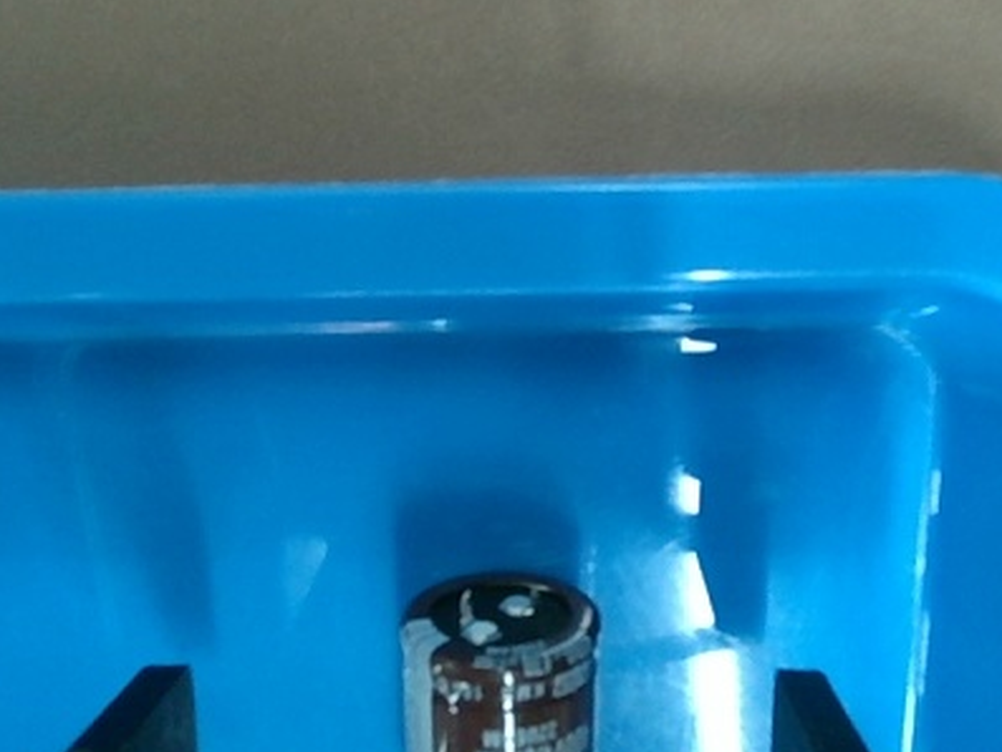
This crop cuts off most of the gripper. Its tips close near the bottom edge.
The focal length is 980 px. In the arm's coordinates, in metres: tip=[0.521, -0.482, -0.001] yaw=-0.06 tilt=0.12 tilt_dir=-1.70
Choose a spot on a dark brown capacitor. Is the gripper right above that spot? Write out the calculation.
Dark brown capacitor: at (503, 748)
Where the gripper would land: (484, 723)
Offset right in the image ≈ 0.005 m
Offset up in the image ≈ 0.012 m, after correcting for the viewing angle (in raw pixels, the point is below the landing spot)
Image right, in the arm's axes = (cos(yaw), sin(yaw)) = (cos(-0.06), sin(-0.06)) = (0.998, -0.060)
Image up, in the arm's axes = (-sin(yaw), cos(yaw)) = (0.060, 0.998)
Move = offset right × image right + offset up × image up = 0.005 × (0.998, -0.060) + 0.012 × (0.060, 0.998) = (0.006, 0.012) m
Target = tip + move = (0.521, -0.482) + (0.006, 0.012) = (0.527, -0.470) m
Length of the move = √(0.006² + 0.012²) = 0.013 m
Lined up (within 0.02 m)? 0.013 < 0.02, so yes
